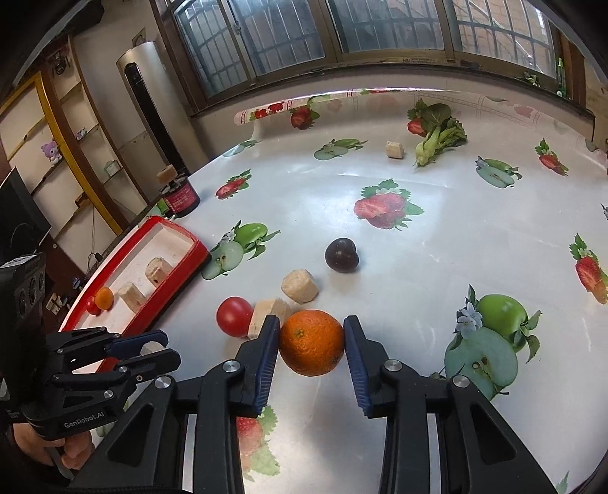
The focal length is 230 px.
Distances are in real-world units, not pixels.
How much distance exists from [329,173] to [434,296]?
23.2 centimetres

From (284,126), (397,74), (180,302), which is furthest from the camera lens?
(397,74)

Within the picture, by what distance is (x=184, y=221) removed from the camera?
1.167ft

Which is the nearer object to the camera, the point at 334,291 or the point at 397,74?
the point at 334,291

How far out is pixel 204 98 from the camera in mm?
1544

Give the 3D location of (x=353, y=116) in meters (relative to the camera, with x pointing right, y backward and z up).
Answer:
(0.089, -0.407, 0.298)

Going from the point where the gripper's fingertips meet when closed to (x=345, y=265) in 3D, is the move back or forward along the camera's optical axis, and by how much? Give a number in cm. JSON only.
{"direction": "forward", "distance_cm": 5.4}

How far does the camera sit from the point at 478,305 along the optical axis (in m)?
0.141

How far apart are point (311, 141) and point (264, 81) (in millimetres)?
1328

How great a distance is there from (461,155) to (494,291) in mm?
246

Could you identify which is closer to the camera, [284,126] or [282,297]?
[282,297]

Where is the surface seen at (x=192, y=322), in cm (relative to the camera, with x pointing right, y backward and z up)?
(-11.5, -20.4, -5.9)

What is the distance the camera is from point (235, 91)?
1.389 metres

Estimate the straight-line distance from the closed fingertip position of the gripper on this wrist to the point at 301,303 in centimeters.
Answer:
5.4

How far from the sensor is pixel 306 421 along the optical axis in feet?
0.412

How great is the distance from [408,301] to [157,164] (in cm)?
233.8

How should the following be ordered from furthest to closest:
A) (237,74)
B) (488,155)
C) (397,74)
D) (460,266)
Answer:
(237,74) → (397,74) → (488,155) → (460,266)

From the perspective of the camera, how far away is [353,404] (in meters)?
0.126

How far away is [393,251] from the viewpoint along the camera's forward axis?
196 mm

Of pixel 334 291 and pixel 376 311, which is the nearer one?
pixel 376 311

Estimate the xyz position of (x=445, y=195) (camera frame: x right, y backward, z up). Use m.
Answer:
(0.154, -0.226, 0.075)

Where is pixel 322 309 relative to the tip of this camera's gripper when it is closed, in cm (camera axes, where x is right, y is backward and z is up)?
(0.9, -4.9, -0.1)

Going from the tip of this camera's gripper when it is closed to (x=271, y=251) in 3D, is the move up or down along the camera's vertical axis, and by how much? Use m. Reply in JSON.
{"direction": "up", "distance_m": 0.047}

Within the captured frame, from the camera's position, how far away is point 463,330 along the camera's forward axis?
13.4 cm

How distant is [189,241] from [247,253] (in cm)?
10.4

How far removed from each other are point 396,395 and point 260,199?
30.1 cm

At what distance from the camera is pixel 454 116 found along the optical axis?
296 mm
